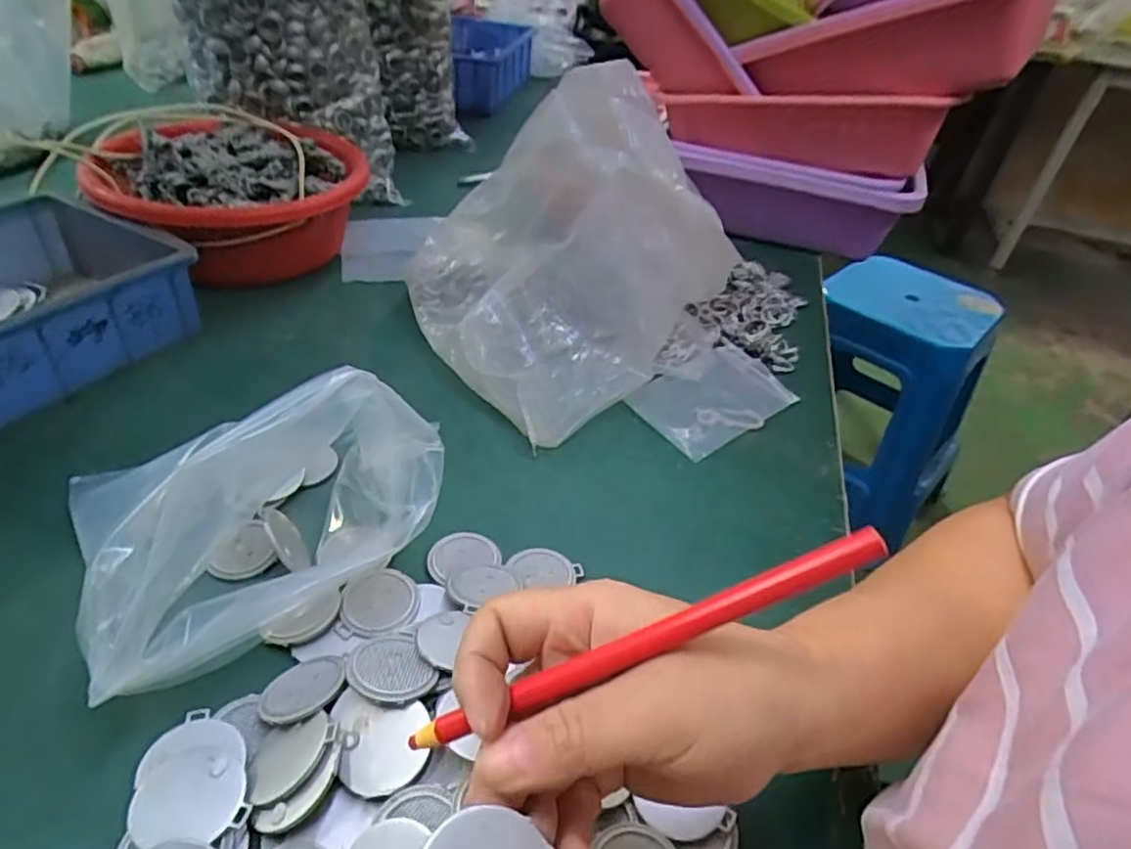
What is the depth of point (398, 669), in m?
0.304
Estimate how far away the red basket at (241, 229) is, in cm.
61.7
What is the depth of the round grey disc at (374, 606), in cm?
35.8
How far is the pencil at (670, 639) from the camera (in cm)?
21.0
